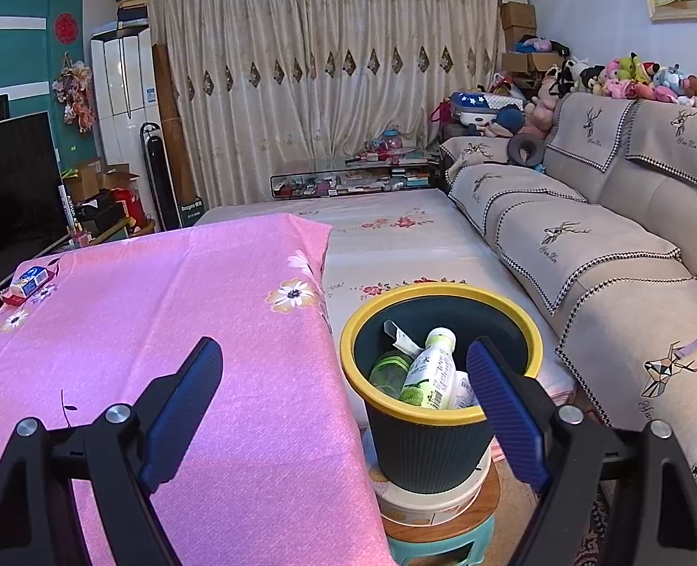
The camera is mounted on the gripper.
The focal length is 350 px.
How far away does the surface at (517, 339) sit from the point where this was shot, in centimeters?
40 cm
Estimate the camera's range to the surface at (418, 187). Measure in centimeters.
254 cm
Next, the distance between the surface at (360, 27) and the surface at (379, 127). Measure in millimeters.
873 mm
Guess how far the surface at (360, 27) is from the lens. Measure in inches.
89 in
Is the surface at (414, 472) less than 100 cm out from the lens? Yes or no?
yes
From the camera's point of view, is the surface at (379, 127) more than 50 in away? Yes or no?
yes
